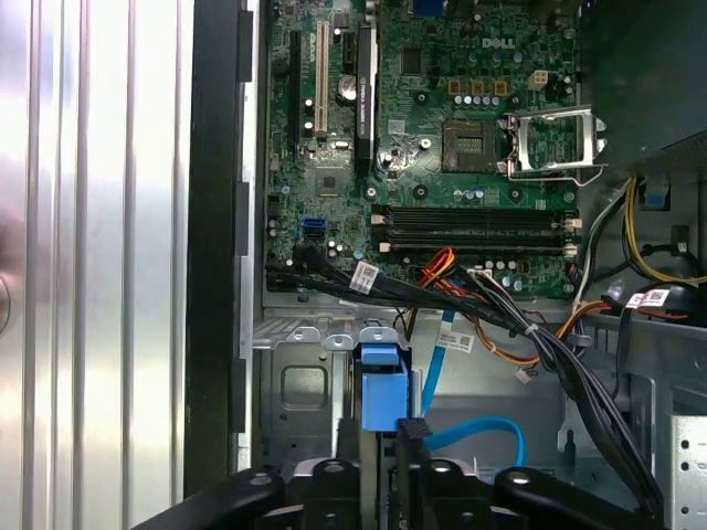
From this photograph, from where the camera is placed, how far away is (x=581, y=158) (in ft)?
1.083

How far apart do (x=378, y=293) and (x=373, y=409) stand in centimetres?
8.6

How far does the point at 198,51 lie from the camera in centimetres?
18.4

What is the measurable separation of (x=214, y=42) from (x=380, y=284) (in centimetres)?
15.5

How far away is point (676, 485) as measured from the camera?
0.654 ft

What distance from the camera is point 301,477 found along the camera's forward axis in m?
0.110

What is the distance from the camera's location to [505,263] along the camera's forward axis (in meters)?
0.341

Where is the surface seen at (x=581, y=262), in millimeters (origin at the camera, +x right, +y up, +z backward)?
(186, 6, -350)

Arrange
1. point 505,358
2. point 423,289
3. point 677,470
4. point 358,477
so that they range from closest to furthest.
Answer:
point 358,477 → point 677,470 → point 423,289 → point 505,358

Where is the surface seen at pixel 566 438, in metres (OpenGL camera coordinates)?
(0.150, -0.118, -0.302)

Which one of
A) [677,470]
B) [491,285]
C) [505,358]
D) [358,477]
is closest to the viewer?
[358,477]

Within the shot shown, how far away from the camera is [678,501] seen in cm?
19.9

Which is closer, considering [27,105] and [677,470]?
[677,470]

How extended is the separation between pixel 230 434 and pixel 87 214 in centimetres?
26.4

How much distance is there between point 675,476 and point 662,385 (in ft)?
0.218

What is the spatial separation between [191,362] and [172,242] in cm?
20.4

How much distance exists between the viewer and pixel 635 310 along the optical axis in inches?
10.74

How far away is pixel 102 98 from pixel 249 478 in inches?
14.38

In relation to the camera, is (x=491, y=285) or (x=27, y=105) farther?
(x=27, y=105)

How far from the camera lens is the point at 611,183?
1.161ft

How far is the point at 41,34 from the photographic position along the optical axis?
358 mm

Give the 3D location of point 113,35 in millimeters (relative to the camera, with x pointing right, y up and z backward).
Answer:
(-197, 194, -359)
